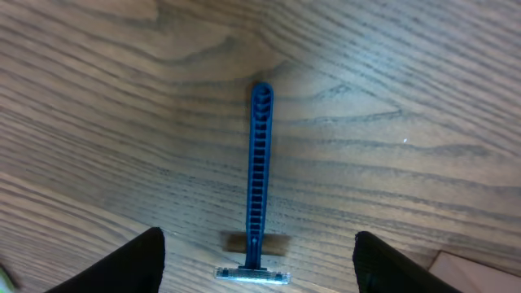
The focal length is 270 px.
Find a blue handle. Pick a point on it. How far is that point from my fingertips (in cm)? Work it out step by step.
Where the fingertips would meet: pixel (259, 241), depth ≈ 9.5 cm
Blue handle: pixel (263, 90), depth ≈ 13.4 cm
Forward = object depth - fingertip depth = 13.4 - 9.5 = 3.9 cm
Right of the fingertips ≈ 0.2 cm
Down from the fingertips ≈ -6.2 cm
Total distance = √(forward² + right² + down²) = √(3.9² + 0.2² + (-6.2)²) = 7.3 cm
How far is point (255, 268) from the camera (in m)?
0.157
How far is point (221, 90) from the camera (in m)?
0.140
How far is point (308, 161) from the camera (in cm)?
14.9
